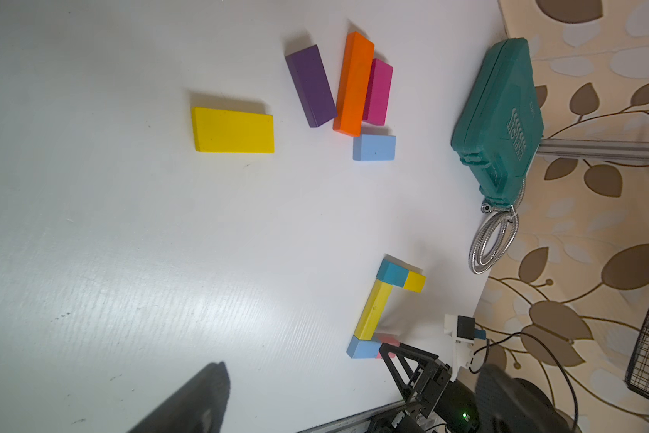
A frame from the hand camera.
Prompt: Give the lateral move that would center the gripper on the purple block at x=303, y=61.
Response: left: 4.4cm

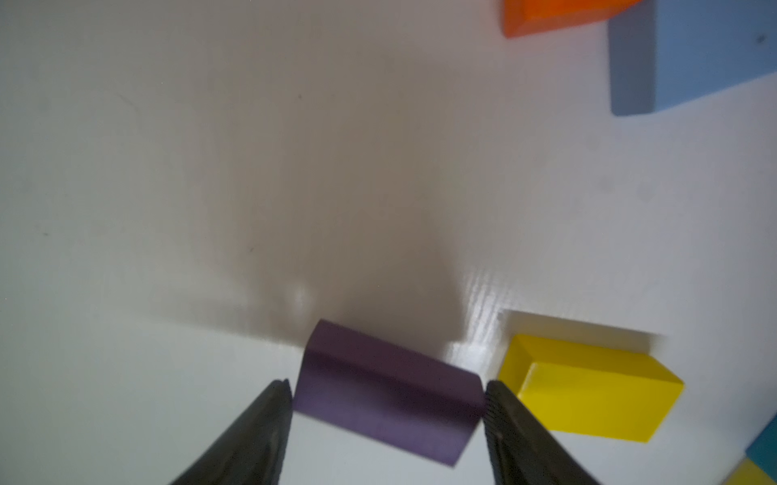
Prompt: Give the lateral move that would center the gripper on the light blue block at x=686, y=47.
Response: right: 7.2cm

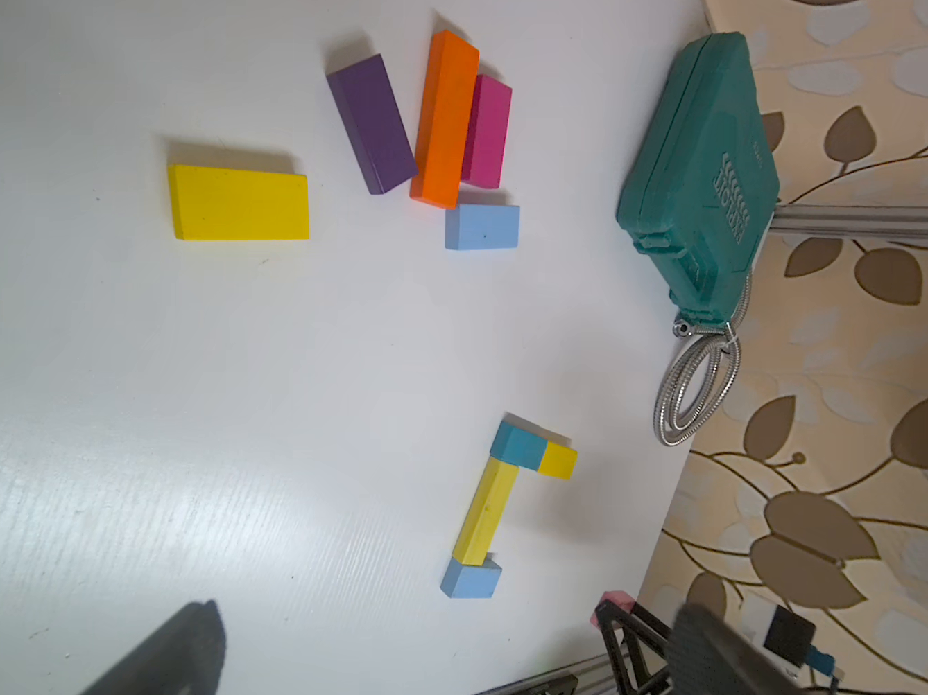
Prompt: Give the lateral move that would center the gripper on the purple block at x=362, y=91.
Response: left: 4.4cm

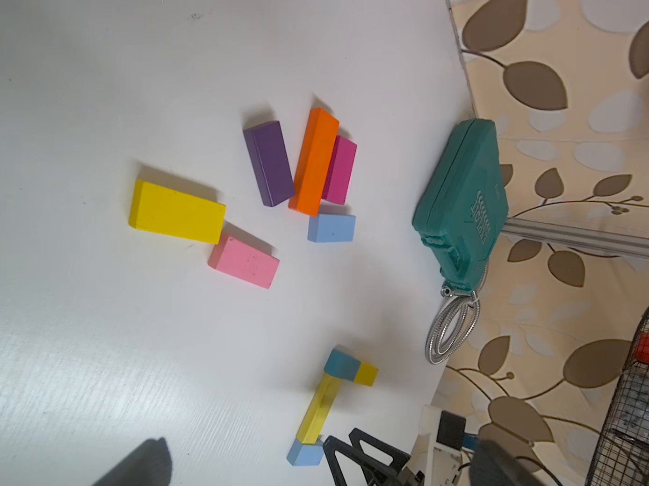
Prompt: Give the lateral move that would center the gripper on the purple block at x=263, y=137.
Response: left: 4.6cm

